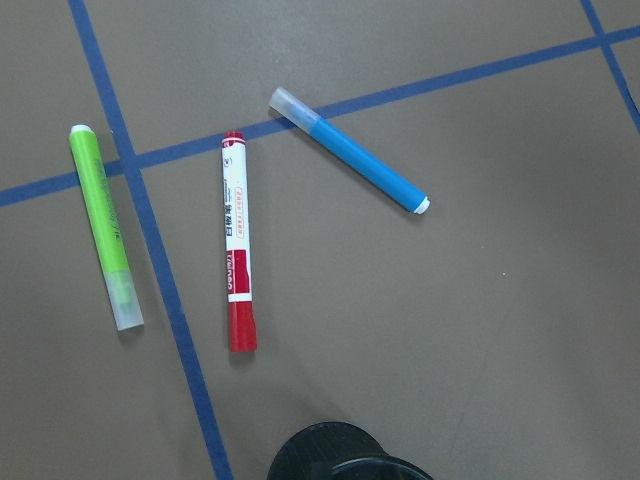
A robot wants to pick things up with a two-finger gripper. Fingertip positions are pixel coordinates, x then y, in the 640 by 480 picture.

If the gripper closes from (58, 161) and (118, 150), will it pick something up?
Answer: No

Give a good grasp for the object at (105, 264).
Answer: [[76, 234], [136, 219]]

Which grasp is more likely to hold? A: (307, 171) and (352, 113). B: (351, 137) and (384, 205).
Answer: A

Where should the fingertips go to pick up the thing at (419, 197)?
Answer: [[333, 174], [362, 137]]

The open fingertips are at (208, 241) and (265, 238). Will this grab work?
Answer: Yes

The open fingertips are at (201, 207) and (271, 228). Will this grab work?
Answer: Yes

